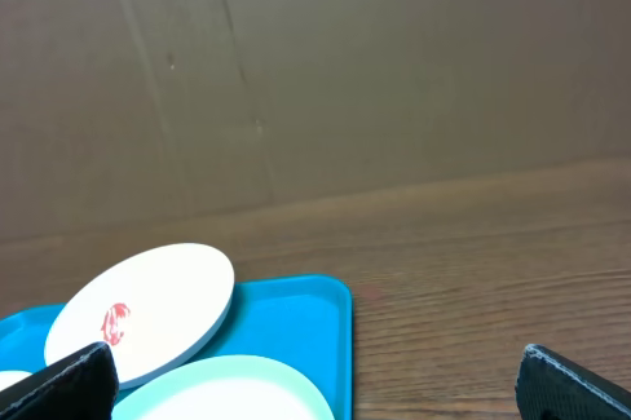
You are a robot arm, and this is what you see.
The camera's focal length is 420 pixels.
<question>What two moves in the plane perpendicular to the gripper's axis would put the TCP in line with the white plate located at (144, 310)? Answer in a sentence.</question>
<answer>The alignment correction needed for the white plate located at (144, 310) in the gripper's own frame is 0.179 metres left and 0.203 metres down.</answer>
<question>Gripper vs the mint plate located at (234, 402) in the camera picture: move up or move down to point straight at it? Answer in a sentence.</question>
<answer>To be aimed dead at the mint plate located at (234, 402), I should move in my camera view down.</answer>
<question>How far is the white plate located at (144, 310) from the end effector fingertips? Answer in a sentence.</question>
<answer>The white plate located at (144, 310) sits 0.391 metres from the gripper's fingertips.</answer>
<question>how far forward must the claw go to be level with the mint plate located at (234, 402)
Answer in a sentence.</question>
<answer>The along-axis distance from the fingertips to the mint plate located at (234, 402) works out to 0.154 metres.</answer>
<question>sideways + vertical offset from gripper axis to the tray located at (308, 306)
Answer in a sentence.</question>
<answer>The in-plane displacement from the gripper axis to the tray located at (308, 306) amounts to 0.008 metres left and 0.178 metres down.</answer>
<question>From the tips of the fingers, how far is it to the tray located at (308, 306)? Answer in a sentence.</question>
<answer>The tray located at (308, 306) sits 0.314 metres from the gripper's fingertips.</answer>
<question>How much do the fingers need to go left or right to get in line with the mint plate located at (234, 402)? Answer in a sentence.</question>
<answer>In the left-right direction, the mint plate located at (234, 402) is displaced from the claw by 0.061 metres left.</answer>
